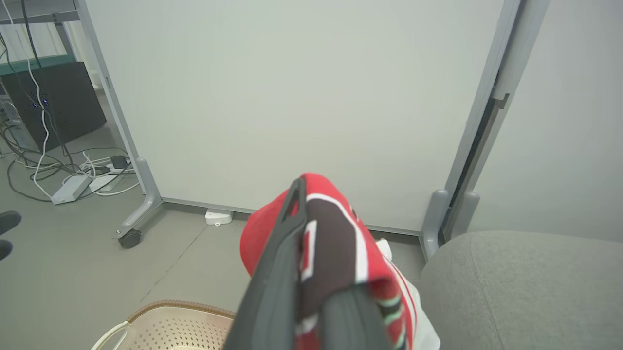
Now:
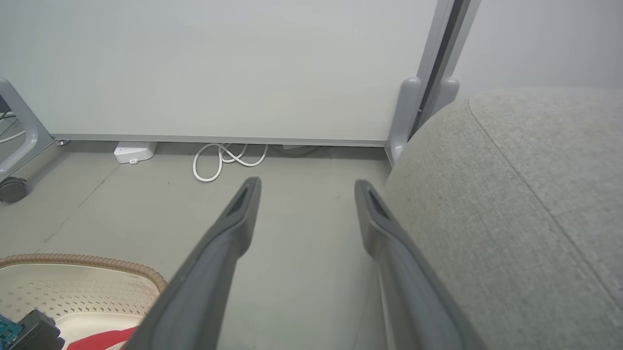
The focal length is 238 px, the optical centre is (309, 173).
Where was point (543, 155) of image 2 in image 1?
[500, 293]
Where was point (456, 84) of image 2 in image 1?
[477, 197]
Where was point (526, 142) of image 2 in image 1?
[494, 283]
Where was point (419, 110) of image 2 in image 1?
[449, 207]
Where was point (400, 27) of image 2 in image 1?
[431, 158]
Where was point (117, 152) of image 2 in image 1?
[207, 216]
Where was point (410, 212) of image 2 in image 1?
[432, 309]
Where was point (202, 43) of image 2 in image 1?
[290, 156]
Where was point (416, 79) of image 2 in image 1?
[444, 191]
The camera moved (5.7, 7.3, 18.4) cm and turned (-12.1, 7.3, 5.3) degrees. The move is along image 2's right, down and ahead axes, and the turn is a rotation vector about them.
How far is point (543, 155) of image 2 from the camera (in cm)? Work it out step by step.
Same point in image 1: (500, 293)
Lens distortion: too large to triangulate
Estimated depth ≈ 14.0 cm
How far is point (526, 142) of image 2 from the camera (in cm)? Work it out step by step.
Same point in image 1: (494, 283)
Lens distortion: too large to triangulate
Estimated depth ≈ 15.3 cm
